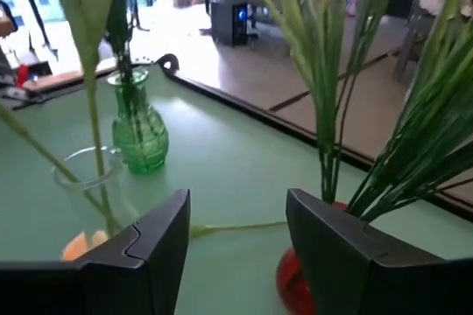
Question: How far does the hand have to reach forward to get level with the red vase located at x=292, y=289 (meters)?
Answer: 0.083 m in the pointing direction.

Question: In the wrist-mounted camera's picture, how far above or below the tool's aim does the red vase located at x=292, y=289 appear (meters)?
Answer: Estimate: 0.129 m down.

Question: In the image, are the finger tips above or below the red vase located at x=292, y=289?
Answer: In the image, the finger tips are above the red vase located at x=292, y=289.

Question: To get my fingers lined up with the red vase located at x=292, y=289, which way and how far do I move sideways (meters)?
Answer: 0.050 m right, roughly.

